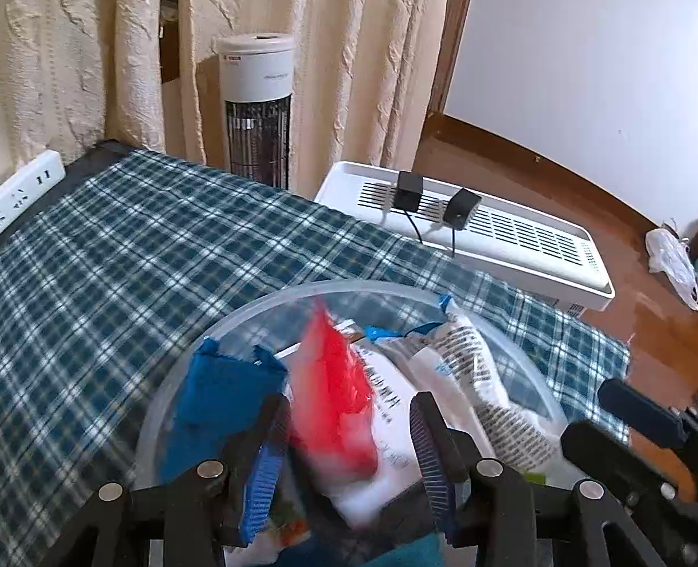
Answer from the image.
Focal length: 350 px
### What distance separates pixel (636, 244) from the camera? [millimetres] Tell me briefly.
The estimated depth of pixel (636, 244) from the camera is 1876 mm.

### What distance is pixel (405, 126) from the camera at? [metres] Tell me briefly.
In this image, the depth of pixel (405, 126) is roughly 1.142 m.

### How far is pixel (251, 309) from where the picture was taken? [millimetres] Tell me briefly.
The camera sees pixel (251, 309) at a depth of 193 mm.

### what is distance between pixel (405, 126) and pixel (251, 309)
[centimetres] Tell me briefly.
Pixel (405, 126) and pixel (251, 309) are 113.4 cm apart.

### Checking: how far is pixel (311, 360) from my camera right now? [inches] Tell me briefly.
Measured from the camera, pixel (311, 360) is 5.7 in away.

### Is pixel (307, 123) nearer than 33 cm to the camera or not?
nope

